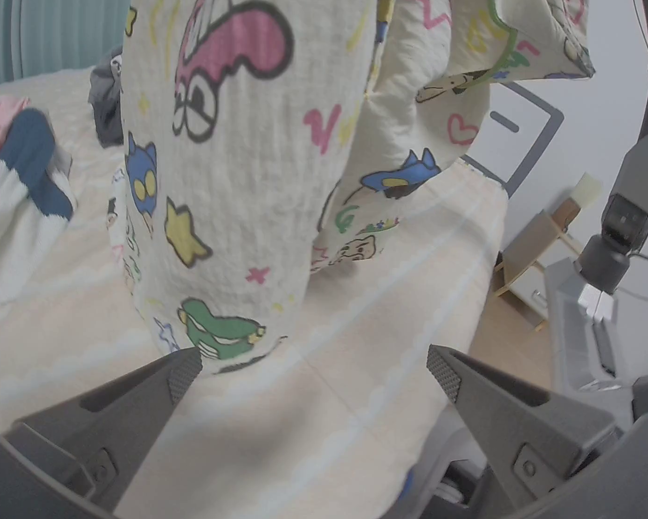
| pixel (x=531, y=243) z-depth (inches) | 38.6 |
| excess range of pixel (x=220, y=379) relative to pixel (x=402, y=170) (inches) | 2.5 |
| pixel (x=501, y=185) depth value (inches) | 36.7 |
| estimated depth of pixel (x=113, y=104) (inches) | 10.5 |
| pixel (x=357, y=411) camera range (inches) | 7.3 |
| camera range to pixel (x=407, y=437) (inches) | 7.3 |
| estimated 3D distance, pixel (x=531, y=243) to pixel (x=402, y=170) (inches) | 52.1 |
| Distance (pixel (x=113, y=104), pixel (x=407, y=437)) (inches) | 23.6 |
